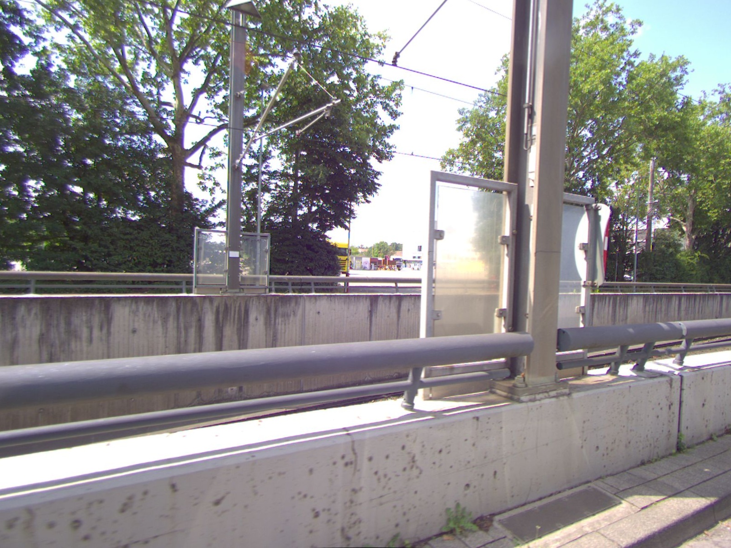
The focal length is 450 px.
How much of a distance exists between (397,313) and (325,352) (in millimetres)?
2201

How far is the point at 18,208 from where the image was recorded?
16389mm

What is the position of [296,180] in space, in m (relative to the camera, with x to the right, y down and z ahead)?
(-3.31, -4.30, 21.56)

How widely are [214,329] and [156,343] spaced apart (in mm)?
1105

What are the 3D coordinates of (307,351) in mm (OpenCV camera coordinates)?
(-1340, 1732, 10424)

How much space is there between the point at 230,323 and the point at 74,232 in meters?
13.7

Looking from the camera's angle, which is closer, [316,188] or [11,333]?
[11,333]

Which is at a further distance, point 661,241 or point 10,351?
point 661,241

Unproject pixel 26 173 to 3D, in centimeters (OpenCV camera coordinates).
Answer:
(-1411, -403, 1896)

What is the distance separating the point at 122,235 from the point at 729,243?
5238cm

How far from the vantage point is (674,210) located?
140ft

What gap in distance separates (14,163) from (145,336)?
39.6 feet

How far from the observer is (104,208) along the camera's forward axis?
17.3 m

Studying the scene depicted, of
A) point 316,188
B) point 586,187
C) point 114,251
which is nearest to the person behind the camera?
point 114,251

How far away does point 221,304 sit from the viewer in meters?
9.39

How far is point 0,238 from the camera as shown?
1736cm

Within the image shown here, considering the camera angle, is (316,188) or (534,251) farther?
(316,188)

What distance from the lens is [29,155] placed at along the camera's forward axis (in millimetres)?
17735

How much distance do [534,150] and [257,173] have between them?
18.3m

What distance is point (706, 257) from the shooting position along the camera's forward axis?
146 ft

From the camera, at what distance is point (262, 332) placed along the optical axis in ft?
32.3

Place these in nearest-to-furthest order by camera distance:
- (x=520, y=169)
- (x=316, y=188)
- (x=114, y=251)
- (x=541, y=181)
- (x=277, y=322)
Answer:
(x=541, y=181) < (x=520, y=169) < (x=277, y=322) < (x=114, y=251) < (x=316, y=188)

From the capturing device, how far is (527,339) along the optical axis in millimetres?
2737
